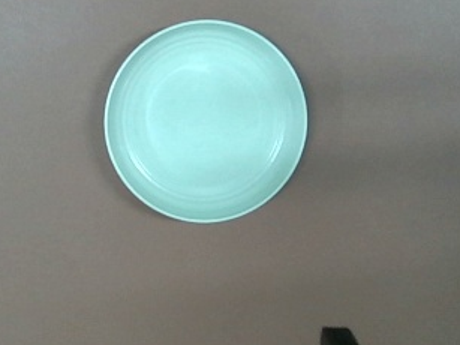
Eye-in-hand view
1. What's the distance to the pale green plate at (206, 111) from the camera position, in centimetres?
The depth is 53.3cm.
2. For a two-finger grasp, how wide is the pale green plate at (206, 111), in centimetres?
The pale green plate at (206, 111): about 18.2cm.
